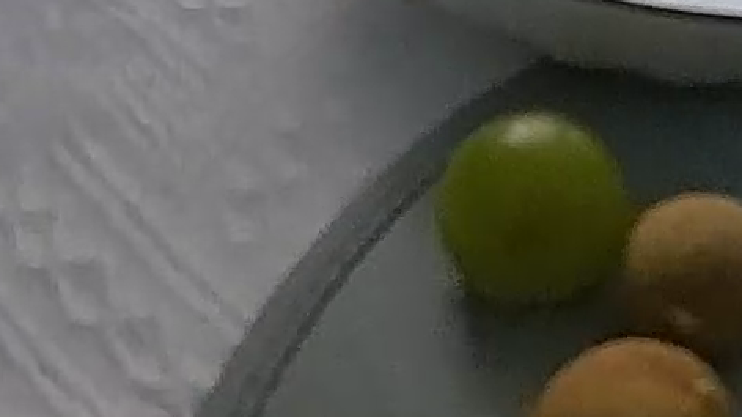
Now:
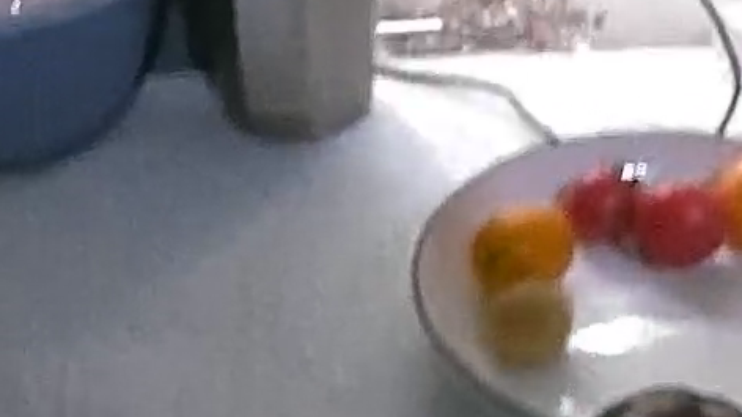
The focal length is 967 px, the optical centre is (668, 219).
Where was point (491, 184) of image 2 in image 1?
out of view
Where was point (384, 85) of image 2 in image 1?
out of view
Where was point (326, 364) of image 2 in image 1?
out of view
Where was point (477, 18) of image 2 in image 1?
out of view
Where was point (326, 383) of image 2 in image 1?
out of view
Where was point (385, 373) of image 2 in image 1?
out of view
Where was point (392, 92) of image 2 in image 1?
out of view
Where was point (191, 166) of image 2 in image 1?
out of view
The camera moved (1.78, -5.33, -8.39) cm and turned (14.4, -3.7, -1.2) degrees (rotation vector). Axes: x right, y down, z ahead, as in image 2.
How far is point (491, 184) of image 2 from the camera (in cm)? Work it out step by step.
Same point in image 1: out of view, so can't triangulate
Estimated depth ~ 34.5 cm
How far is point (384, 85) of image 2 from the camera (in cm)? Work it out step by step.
Same point in image 1: out of view, so can't triangulate
Estimated depth ~ 45.3 cm
